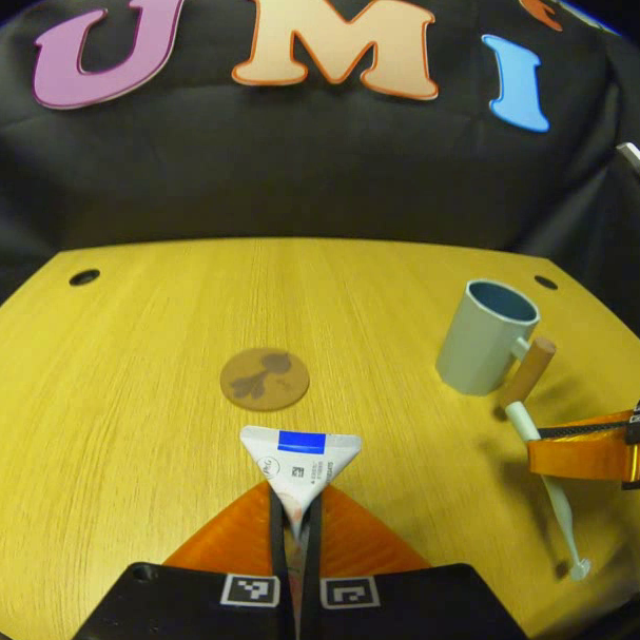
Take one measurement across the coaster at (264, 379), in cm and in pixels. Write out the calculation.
Actual size ≈ 8.1 cm
Edges: (219, 379), (309, 379)
Apparent size = 309 - 219 = 90 px
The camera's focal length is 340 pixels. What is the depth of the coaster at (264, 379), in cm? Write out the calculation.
Depth = focal length * actual size / apparent size = 340 * 8.1 / 90 = 30.6 cm
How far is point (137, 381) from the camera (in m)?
0.29
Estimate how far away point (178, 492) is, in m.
0.20
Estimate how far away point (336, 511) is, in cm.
11.2
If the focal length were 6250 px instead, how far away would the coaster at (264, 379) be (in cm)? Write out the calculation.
Depth = focal length * actual size / apparent size = 6250 * 8.1 / 90 = 562.5 cm
